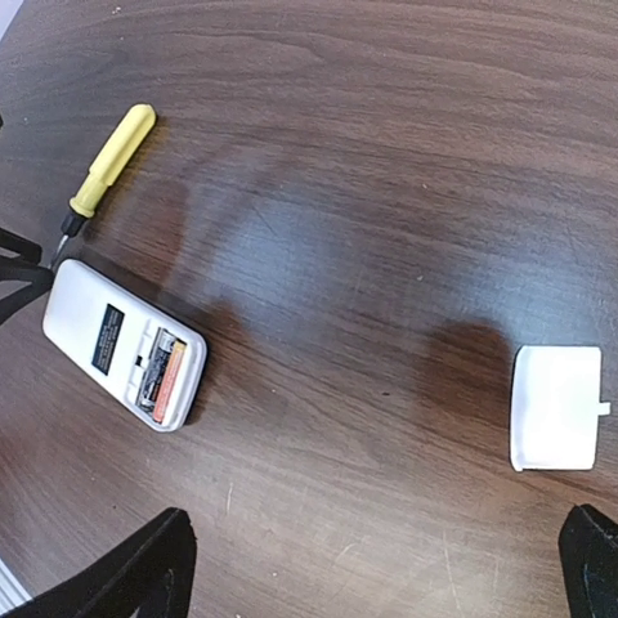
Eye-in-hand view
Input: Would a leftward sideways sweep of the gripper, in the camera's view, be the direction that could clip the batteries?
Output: yes
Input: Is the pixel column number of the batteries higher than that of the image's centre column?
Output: no
